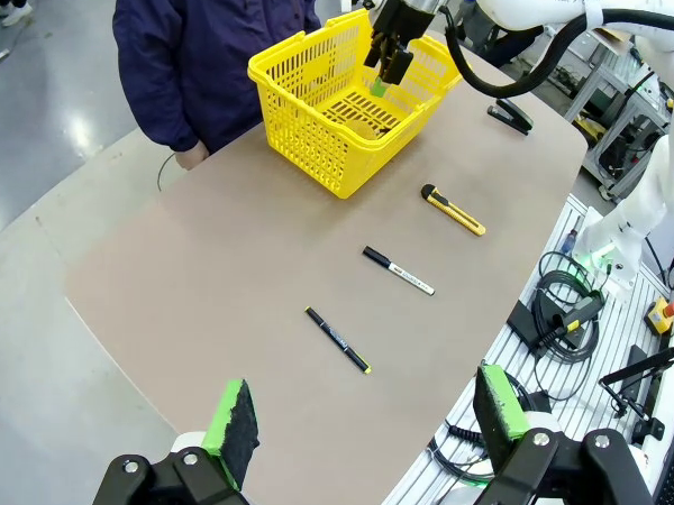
[INFO] depth of the basket at pixel 316,152: 634 millimetres
[INFO] Distance (the basket at pixel 316,152, the spot at 308,364): 327 millimetres
[INFO] the spot at 392,88 distance from viewpoint: 814 millimetres
[INFO] camera-to-spot at 308,364 distance: 572 millimetres
